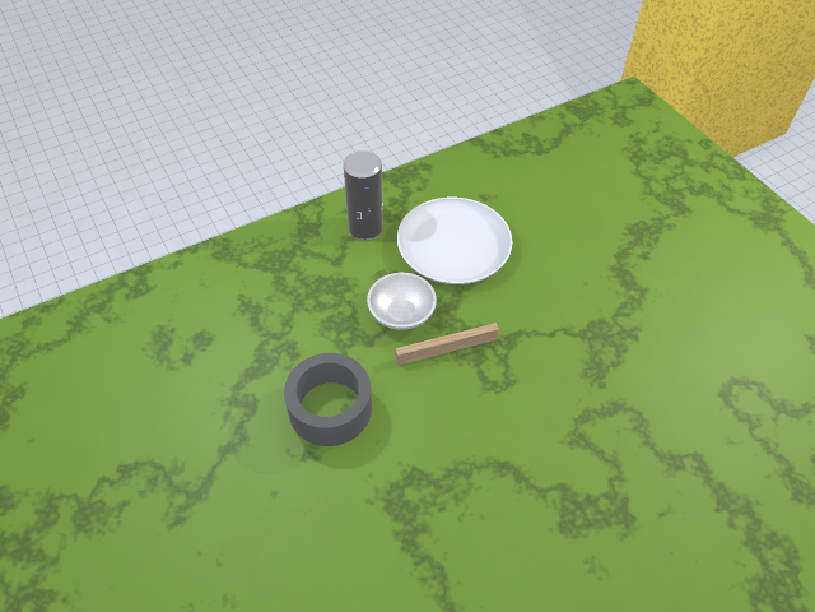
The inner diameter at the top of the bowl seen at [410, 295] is 0.086 metres.
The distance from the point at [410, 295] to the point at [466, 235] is 0.145 metres.
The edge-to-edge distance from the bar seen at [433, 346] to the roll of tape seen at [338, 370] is 0.055 metres.
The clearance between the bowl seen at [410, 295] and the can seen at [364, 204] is 0.092 metres.
